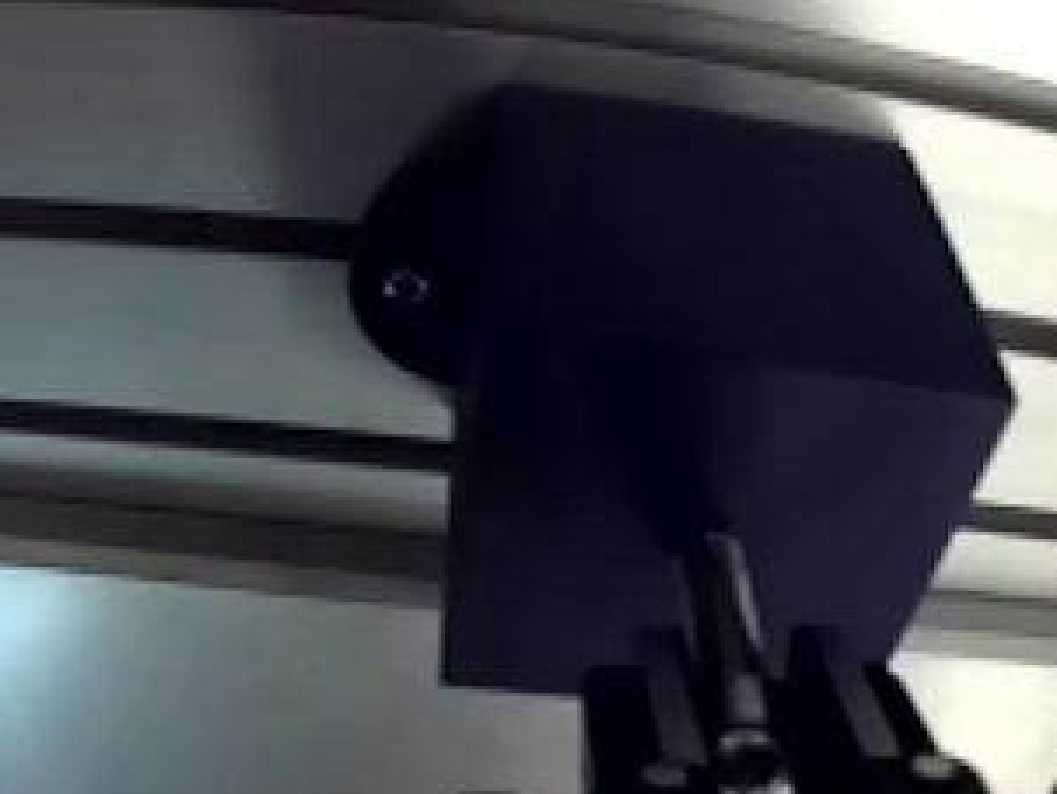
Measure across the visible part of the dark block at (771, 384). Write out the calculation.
Actual span: about 7.6 cm
Edges: (463, 393), (1002, 379)
Span in pixels = sqrt((1002 - 463)^2 + (393 - 379)^2) = 539 px
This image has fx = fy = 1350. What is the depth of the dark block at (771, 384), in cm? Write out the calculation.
Distance = focal length * actual span / span in pixels = 1350 * 7.6 / 539 = 19.0 cm
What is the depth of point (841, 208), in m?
0.206
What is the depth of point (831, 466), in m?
0.187
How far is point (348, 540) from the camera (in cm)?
29.4
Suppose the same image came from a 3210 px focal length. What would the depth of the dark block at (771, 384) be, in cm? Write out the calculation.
Distance = focal length * actual span / span in pixels = 3210 * 7.6 / 539 = 45.3 cm
